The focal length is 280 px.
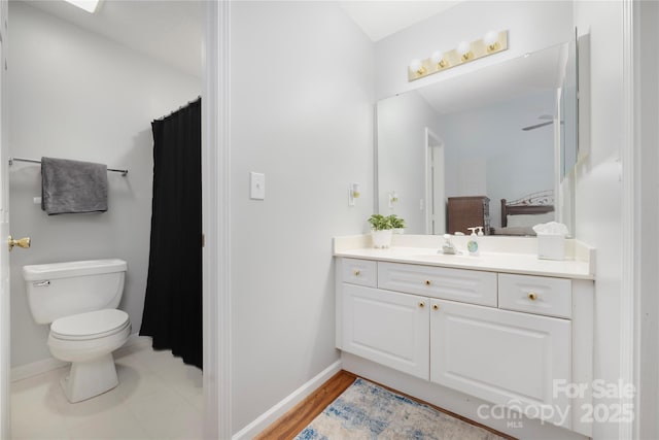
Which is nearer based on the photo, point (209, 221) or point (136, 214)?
point (209, 221)

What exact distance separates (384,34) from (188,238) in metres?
2.05

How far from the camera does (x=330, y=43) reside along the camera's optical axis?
1.72 metres

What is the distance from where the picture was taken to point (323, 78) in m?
1.67

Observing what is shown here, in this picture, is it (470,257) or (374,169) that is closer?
(470,257)

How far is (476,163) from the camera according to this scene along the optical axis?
5.74 feet

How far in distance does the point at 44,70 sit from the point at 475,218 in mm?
2972

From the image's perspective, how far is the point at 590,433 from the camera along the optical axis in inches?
40.1

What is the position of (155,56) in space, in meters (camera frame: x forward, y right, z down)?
(2.28, -1.43, -1.35)

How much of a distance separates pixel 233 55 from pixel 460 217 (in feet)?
5.15

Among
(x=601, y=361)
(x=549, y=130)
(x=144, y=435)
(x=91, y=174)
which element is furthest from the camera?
(x=91, y=174)

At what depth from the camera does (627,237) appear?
627mm

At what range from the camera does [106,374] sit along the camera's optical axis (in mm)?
1595

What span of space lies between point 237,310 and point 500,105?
72.9 inches

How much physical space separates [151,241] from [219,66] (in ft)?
5.26

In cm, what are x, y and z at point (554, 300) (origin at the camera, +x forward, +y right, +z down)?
(108, 88, 31)

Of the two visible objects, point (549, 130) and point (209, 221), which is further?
point (549, 130)

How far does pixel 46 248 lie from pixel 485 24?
3161mm

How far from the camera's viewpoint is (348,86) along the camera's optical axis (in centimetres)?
188

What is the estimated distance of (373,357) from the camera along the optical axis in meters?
1.56

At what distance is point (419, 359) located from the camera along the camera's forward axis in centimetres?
140

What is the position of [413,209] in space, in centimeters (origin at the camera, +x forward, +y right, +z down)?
(199, 60, -7)

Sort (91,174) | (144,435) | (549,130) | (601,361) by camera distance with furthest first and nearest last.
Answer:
(91,174)
(549,130)
(144,435)
(601,361)
